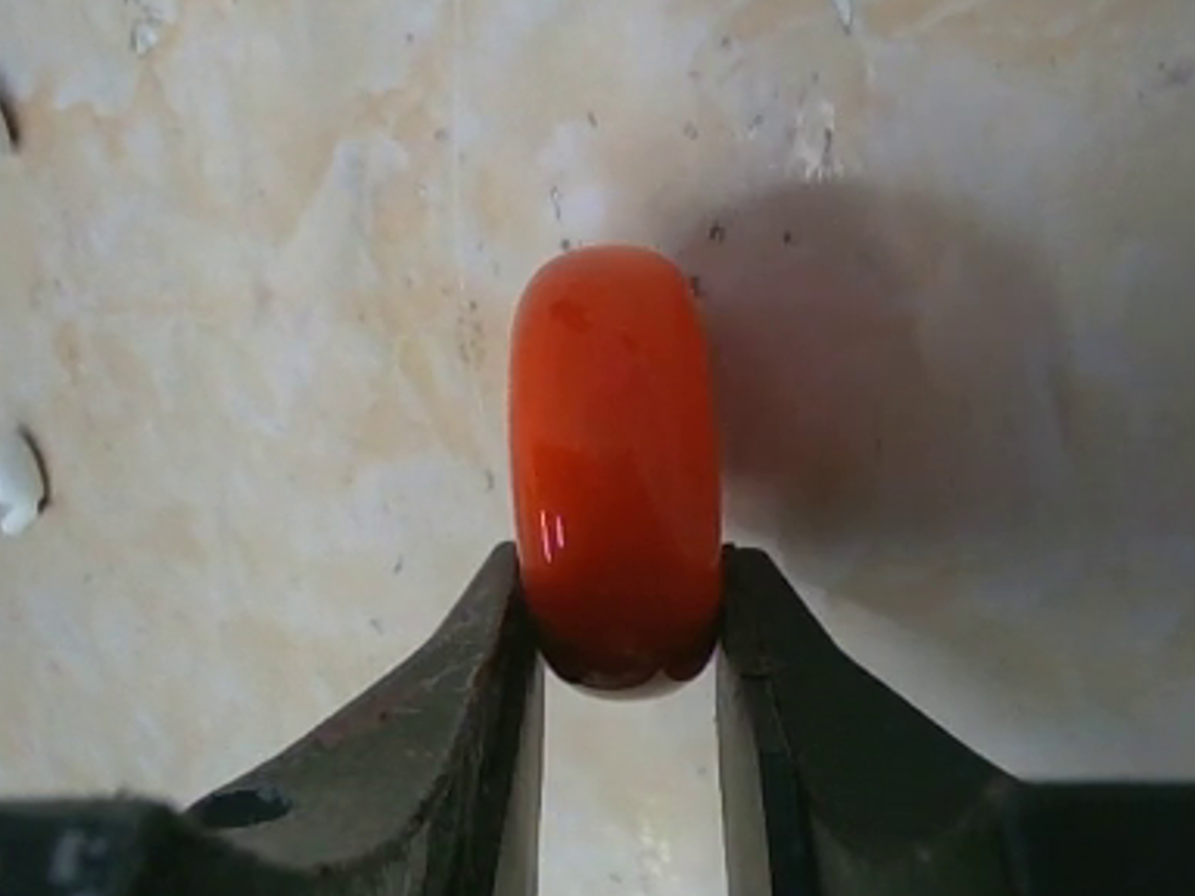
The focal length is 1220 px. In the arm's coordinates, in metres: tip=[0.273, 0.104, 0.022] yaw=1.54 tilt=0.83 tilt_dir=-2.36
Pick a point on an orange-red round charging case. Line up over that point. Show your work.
Orange-red round charging case: pixel (614, 458)
Spot straight below the gripper: (717, 526)
Offset right in the picture ≈ 0.013 m, ignoring height (the point only appears left of the landing spot because of the viewpoint)
Offset up in the picture ≈ 0.024 m
Picture right, in the arm's axes = (cos(yaw), sin(yaw)) = (cos(1.54), sin(1.54)) = (0.031, 1.000)
Picture up, in the arm's axes = (-sin(yaw), cos(yaw)) = (-1.000, 0.031)
Move = offset right × picture right + offset up × picture up = 0.013 × (0.031, 1.000) + 0.024 × (-1.000, 0.031) = (-0.024, 0.014) m
New position = tip + move = (0.273, 0.104) + (-0.024, 0.014) = (0.249, 0.118) m
Length of the move = √((-0.024)² + 0.014²) = 0.028 m
Lined up to begin with (within 0.02 m)? 0.028 ≥ 0.02, so no
